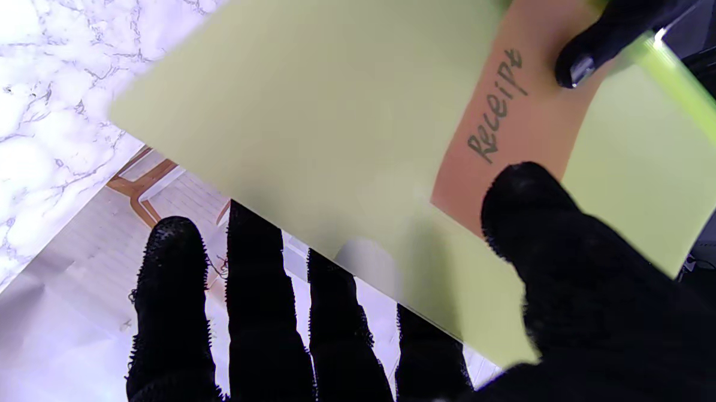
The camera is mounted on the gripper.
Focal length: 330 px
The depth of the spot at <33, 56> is 20.4 cm.
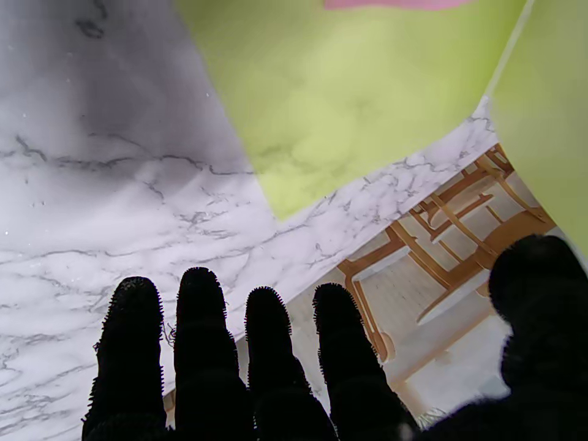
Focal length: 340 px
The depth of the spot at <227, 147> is 18.2 cm.
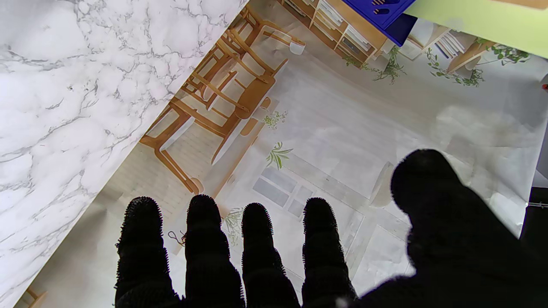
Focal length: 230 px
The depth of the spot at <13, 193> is 23.7 cm.
